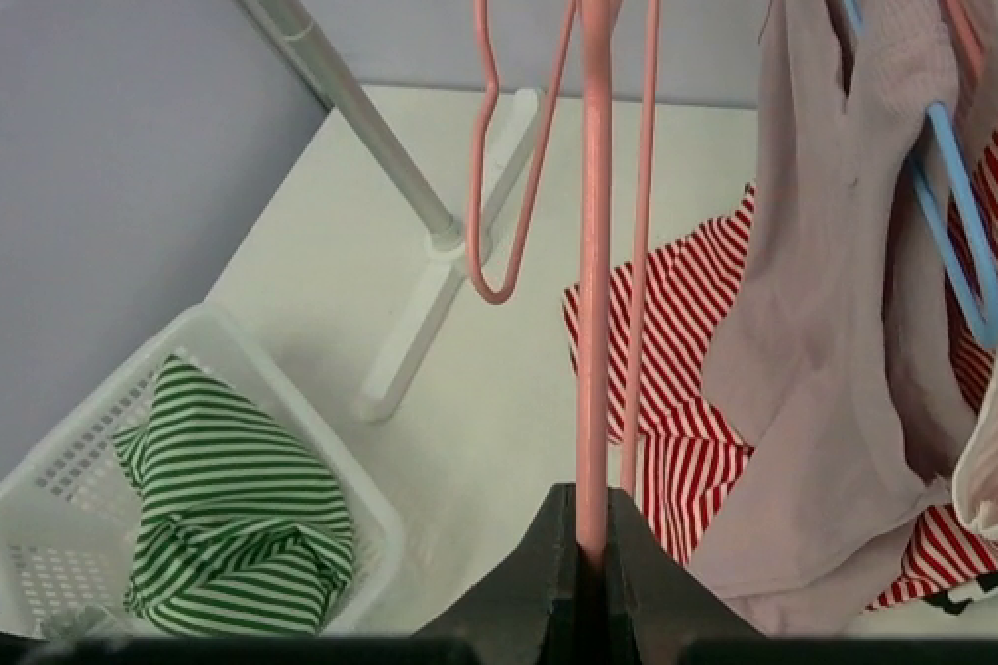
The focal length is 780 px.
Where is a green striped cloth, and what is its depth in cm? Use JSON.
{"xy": [246, 529], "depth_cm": 55.4}
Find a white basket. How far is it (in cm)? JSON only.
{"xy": [58, 529], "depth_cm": 65.0}
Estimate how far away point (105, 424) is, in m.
0.649
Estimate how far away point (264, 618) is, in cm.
53.6
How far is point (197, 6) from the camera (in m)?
0.786
